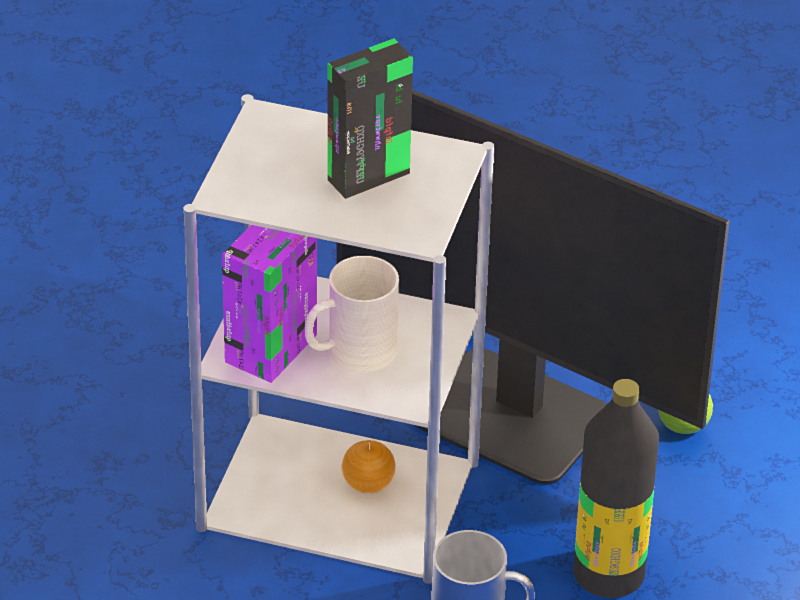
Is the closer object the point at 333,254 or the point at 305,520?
the point at 305,520

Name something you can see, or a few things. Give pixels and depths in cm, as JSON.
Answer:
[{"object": "mug", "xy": [360, 314], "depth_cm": 359.7}, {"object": "box", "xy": [267, 299], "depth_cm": 355.5}]

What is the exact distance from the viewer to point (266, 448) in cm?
392.6

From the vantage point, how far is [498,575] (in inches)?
143.16

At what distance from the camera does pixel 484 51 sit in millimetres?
4550

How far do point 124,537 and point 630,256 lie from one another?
716mm

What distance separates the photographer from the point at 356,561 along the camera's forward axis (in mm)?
3789

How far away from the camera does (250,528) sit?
382.2cm

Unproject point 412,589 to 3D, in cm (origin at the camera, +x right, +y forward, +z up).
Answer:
(1.5, 376.0, -35.1)

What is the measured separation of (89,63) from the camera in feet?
14.805

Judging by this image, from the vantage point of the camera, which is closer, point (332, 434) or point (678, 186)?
point (332, 434)

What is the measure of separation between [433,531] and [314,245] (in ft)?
1.254

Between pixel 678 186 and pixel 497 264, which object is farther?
pixel 678 186

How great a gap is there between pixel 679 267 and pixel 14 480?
88.6 centimetres

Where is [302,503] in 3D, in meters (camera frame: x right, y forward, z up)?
(-0.121, 3.856, -0.253)

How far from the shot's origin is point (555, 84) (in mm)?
4495

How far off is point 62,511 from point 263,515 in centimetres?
25.0

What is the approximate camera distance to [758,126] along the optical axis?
4.432 m
